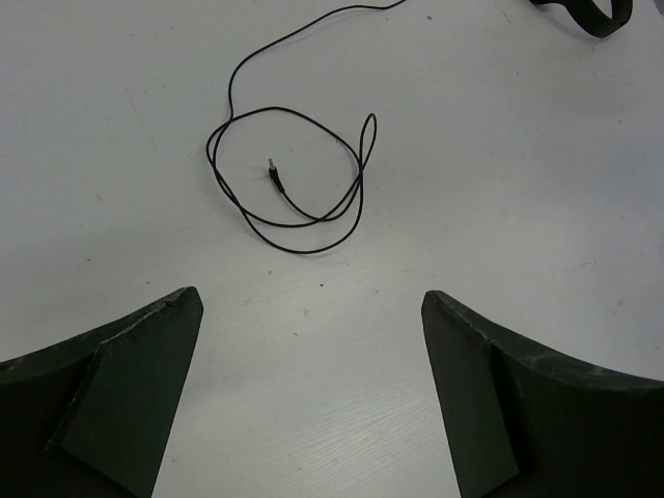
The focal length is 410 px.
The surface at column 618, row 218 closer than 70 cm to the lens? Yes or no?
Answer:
Yes
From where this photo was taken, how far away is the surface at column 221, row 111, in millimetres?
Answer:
Depth: 372 mm.
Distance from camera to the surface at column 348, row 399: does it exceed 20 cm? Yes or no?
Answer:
Yes
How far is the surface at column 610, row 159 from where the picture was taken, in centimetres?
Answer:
Looks like 47.5 cm.
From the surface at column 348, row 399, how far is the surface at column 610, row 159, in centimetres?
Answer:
Straight line: 41.9 cm.
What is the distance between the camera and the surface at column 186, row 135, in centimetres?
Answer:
The surface at column 186, row 135 sits about 35.8 cm away.
